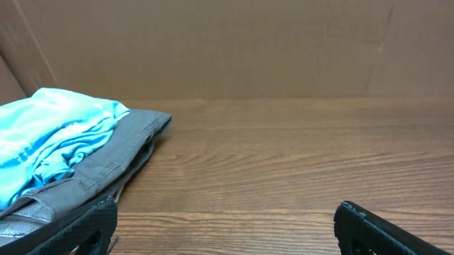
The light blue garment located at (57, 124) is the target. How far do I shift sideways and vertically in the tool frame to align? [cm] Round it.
left: 23 centimetres, down: 6 centimetres
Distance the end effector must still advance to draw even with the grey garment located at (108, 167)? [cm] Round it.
17 centimetres
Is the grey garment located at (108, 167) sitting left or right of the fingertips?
left
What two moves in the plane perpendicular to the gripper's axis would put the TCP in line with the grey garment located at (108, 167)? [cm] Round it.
left: 15 centimetres, down: 10 centimetres
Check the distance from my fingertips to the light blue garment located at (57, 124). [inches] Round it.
12 inches
